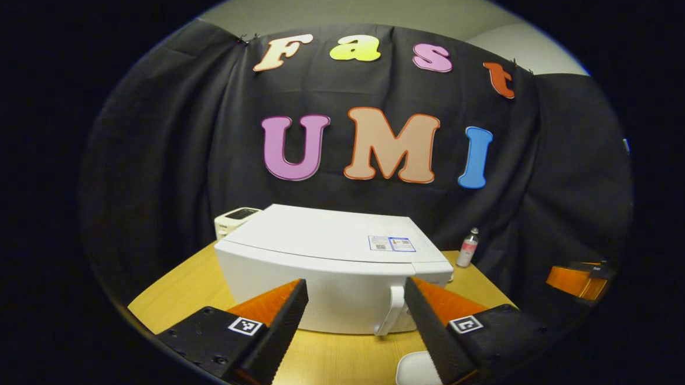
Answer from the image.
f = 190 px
**Question:** Which is nearest the camera out of the white microwave near [331, 260] and point [389, 105]?
**Answer:** white microwave near [331, 260]

**Question:** Is point [272, 68] or is point [488, 299] the farther one from the camera?
**Answer:** point [272, 68]

**Question:** How far back from the lens is point [385, 338]? Measure in centimeters. Roughly is fine. Number only.
**Answer:** 28

